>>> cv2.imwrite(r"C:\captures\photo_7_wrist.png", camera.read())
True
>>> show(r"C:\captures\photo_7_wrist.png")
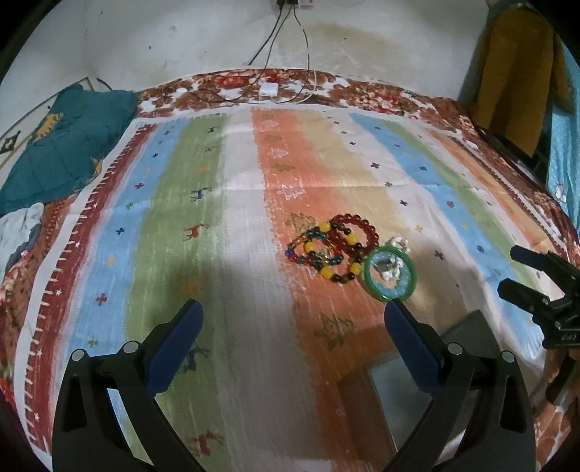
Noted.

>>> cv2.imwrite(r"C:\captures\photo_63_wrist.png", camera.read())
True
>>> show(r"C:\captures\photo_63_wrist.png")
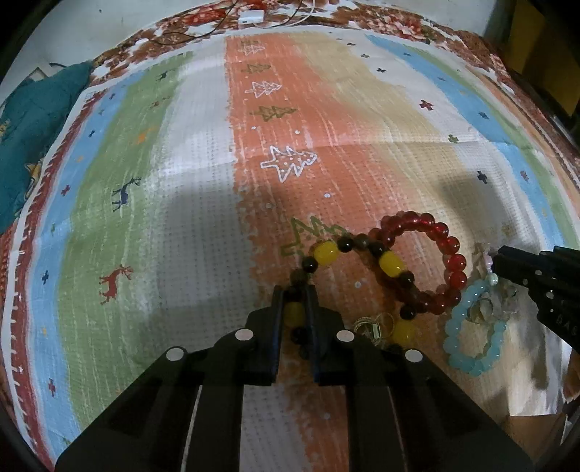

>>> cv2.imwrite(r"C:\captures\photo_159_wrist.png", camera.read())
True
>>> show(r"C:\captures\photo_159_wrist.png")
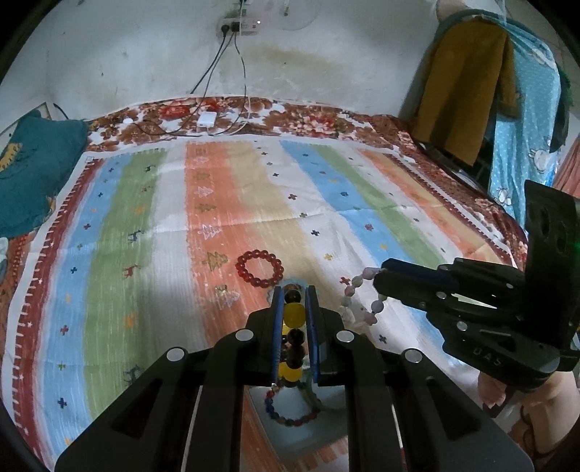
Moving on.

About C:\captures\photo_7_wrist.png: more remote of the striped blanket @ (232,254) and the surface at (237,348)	The striped blanket @ (232,254)
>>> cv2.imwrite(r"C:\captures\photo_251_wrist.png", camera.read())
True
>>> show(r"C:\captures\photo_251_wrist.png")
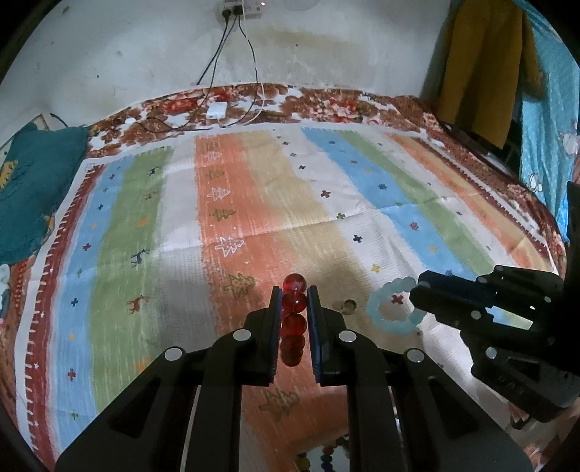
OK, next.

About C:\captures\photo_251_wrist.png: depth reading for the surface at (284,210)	14.8 inches
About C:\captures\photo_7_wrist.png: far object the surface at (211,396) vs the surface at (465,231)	The surface at (465,231)
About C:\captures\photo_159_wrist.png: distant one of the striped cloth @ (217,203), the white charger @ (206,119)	The white charger
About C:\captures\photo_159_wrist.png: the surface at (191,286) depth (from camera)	11.5 inches
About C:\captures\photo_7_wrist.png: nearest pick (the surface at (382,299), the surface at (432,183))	The surface at (382,299)
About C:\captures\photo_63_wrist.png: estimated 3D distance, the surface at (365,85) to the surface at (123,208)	11.7 inches
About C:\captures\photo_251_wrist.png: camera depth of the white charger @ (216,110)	26.4 inches
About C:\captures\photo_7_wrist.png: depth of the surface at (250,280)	9.3 inches
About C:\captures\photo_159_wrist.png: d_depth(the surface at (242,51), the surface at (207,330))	17.7 inches
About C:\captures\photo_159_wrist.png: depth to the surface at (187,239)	13.8 inches
